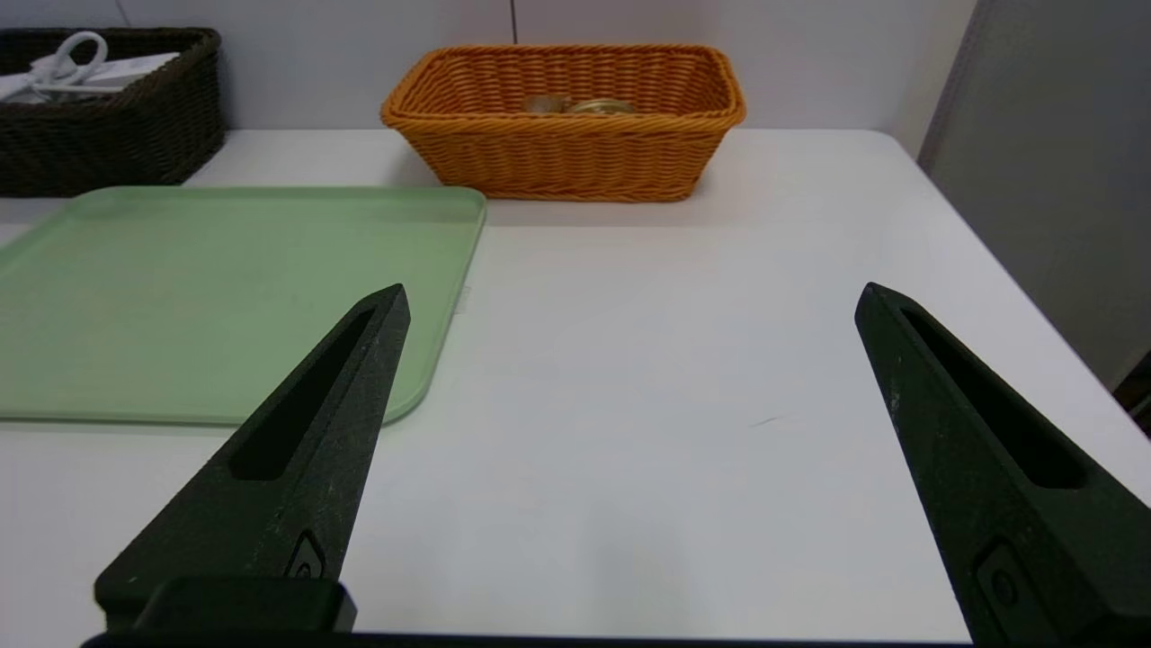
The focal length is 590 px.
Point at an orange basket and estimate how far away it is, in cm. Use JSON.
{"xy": [497, 149], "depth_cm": 47.0}
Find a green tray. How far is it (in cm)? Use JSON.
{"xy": [177, 289], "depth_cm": 42.4}
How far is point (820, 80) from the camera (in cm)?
59.5
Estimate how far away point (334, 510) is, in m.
0.084
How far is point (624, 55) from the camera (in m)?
0.571
